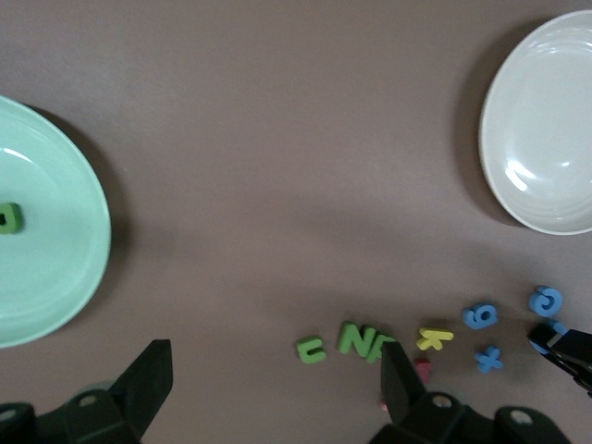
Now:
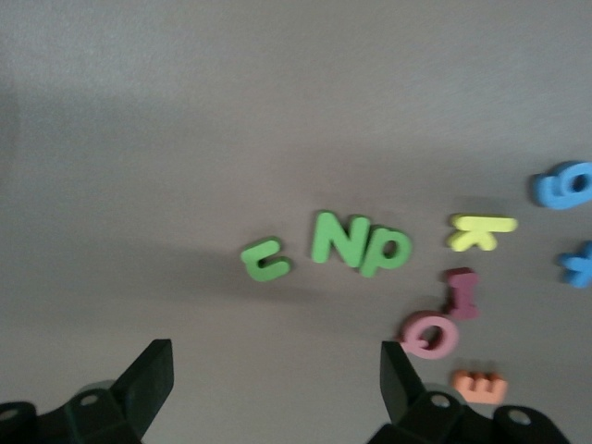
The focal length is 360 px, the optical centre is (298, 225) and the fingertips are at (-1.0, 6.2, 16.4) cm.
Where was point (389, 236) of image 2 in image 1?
[385, 339]
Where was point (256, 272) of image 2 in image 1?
[305, 357]
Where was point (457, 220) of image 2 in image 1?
[422, 332]
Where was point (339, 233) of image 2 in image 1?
[357, 337]
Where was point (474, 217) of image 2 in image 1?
[431, 331]
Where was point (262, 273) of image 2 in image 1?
[309, 358]
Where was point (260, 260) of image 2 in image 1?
[309, 350]
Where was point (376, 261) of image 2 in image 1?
[376, 353]
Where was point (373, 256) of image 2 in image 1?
[375, 351]
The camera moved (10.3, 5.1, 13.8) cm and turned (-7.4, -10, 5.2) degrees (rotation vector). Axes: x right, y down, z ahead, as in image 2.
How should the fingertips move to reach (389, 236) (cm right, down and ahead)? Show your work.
Same point in image 1: (385, 339)
Lens distortion: small
Corrected for the turn = (385, 339) rotated by (7.4, 10, -5.2) degrees = (460, 284)
Disparity in x = 460 - 389 = 71 px
Pixels from centre = 460 - 298 = 162 px
Depth = (focal length · move right - pixels from centre · move ahead) / disparity = (360 · 10.3 - 162 · 13.8) / 71 = (3708 - 2235.6) / 71 = 1472.4 / 71 = 20.7 cm
Right of the camera = (x - centre x) · depth / focal length = (389 - 298) · 20.7 / 360 = 5.2 cm
Down from the camera = (y - centre y) · depth / focal length = (236 - 225) · 20.7 / 360 = 0.6 cm
Offset = (right, down, depth) - fingertips = (5.2, 0.6, 20.7) - (-1.0, 6.2, 16.4) = (6.2, -5.6, 4.3) cm
Between the fingers? no
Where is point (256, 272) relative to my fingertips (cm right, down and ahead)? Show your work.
Same point in image 1: (305, 357)
Lens distortion: small
Corrected for the turn = (305, 357) rotated by (7.4, 10, -5.2) degrees = (377, 305)
Disparity in x = 377 - 256 = 121 px
Pixels from centre = 377 - 298 = 79 px
Depth = (focal length · move right - pixels from centre · move ahead) / disparity = (360 · 10.3 - 79 · 13.8) / 121 = (3708 - 1090.2) / 121 = 2617.8 / 121 = 21.6 cm
Right of the camera = (x - centre x) · depth / focal length = (256 - 298) · 21.6 / 360 = -2.5 cm
Down from the camera = (y - centre y) · depth / focal length = (272 - 225) · 21.6 / 360 = 2.8 cm
Offset = (right, down, depth) - fingertips = (-2.5, 2.8, 21.6) - (-1.0, 6.2, 16.4) = (-1.5, -3.4, 5.2) cm
Between the fingers? no
